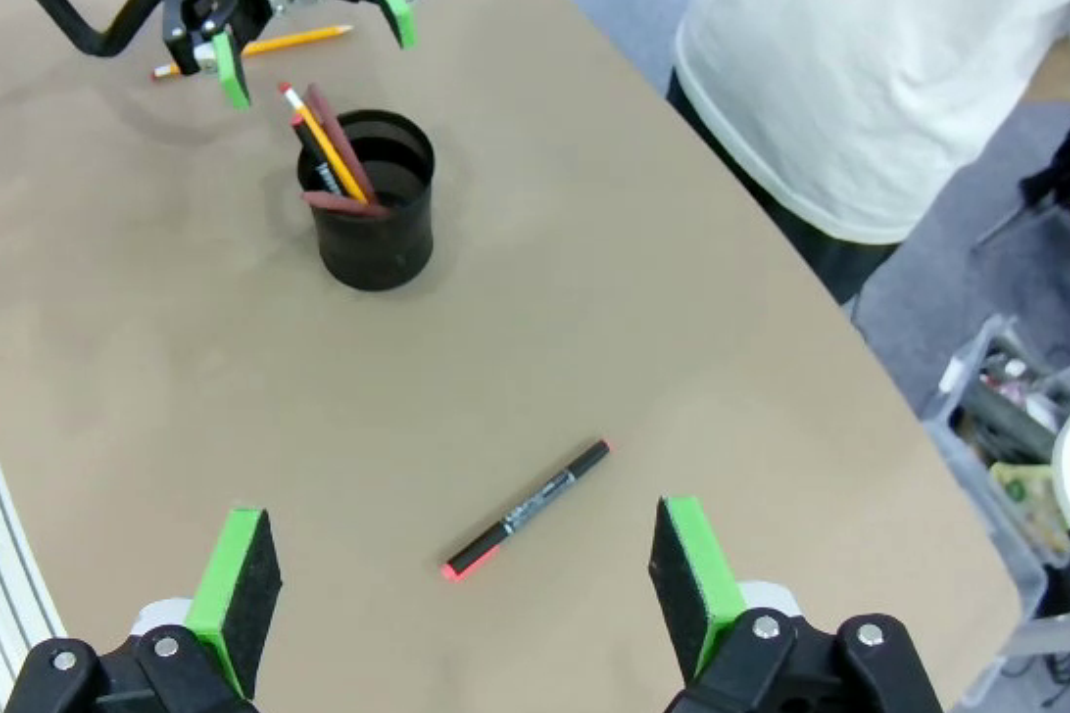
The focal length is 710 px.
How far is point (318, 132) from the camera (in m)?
0.402
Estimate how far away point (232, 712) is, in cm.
8.0
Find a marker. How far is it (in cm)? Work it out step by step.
Location: (485, 545)
Endpoints: (447, 576), (608, 448)
Size in the image = sqrt((608 - 447)^2 + (576 - 448)^2) = 206 px
Real size: about 13.1 cm
Distance = focal length * real size / size in the image = 710 * 13.1 / 206 = 45.2 cm
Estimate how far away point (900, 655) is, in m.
0.078
